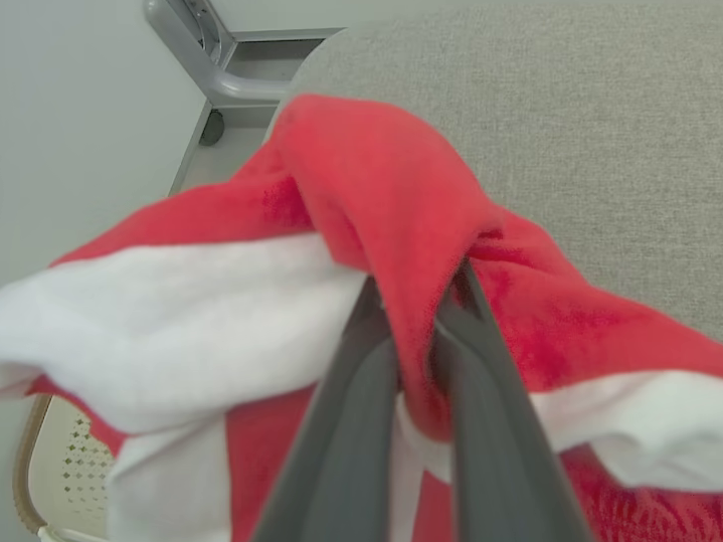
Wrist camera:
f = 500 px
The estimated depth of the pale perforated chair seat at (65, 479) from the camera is twenty-one inches.
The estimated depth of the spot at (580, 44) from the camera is eleven inches.
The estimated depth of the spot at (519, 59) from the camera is eleven inches.
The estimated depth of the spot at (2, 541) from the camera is twenty inches.
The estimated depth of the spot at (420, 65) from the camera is twelve inches.
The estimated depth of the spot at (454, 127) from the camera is eleven inches.
